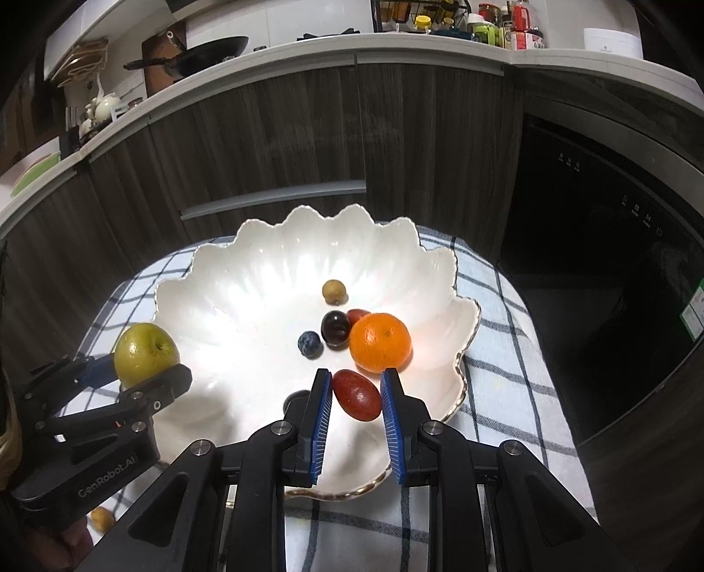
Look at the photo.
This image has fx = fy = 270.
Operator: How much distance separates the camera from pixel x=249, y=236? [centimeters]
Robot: 28.3 cm from the camera.
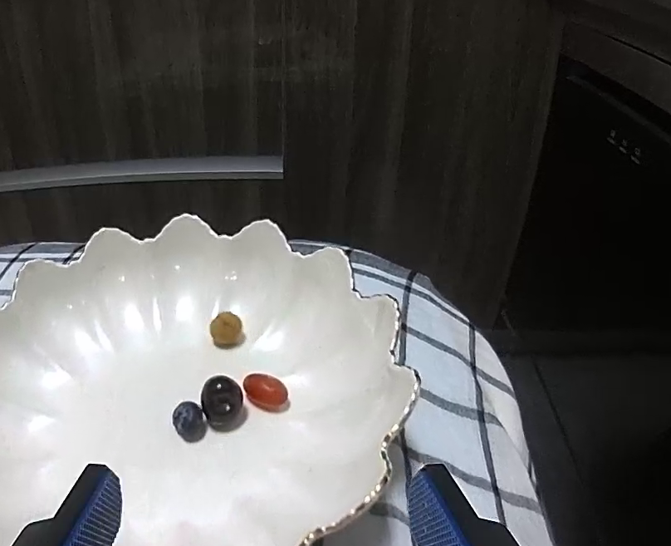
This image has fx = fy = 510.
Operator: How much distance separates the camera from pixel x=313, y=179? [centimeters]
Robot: 79.8 cm from the camera.
